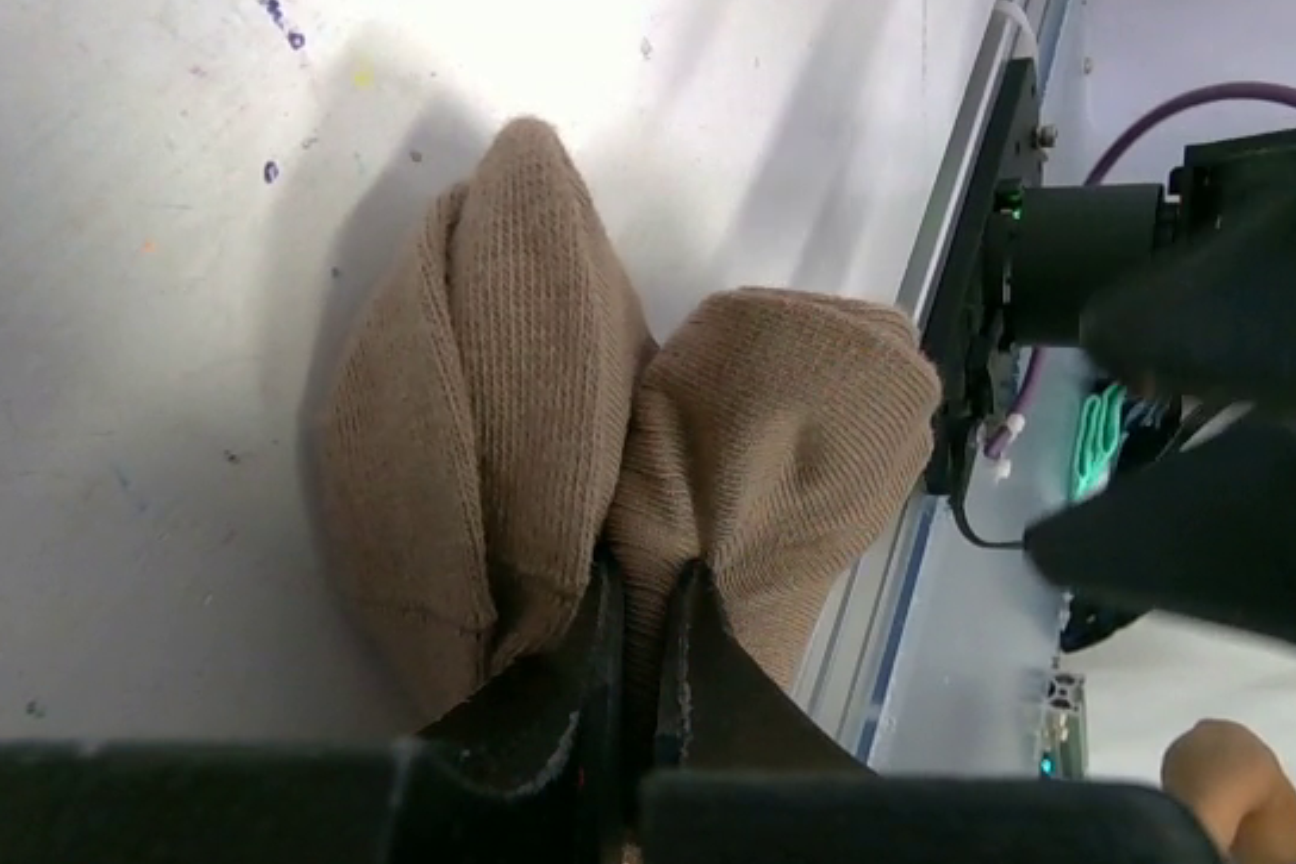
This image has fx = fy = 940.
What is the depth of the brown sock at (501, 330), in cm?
11.9
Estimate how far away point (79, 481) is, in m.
0.085
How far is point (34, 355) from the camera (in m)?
0.081
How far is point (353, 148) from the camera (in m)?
0.109
